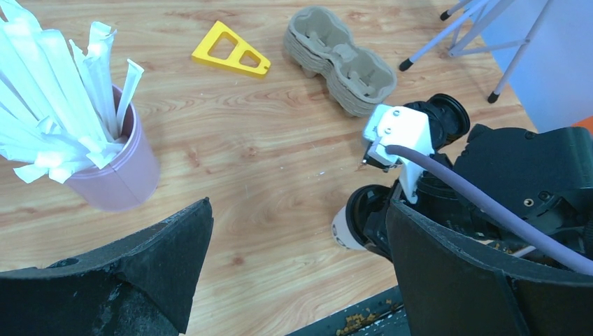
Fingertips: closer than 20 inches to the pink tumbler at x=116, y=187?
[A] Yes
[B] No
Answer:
A
